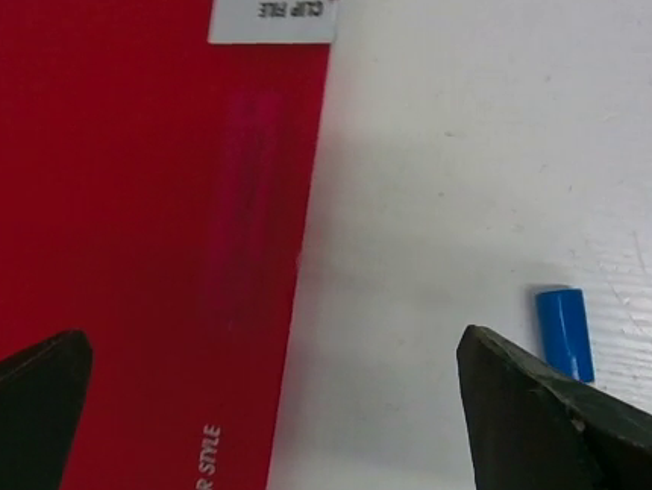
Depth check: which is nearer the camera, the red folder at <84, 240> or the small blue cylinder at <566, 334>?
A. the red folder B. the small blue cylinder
B
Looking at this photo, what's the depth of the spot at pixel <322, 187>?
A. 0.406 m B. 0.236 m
B
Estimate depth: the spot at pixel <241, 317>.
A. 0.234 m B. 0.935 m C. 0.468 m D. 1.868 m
A
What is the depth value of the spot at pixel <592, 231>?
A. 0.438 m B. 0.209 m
B
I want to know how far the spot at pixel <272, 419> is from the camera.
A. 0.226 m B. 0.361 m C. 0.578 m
A
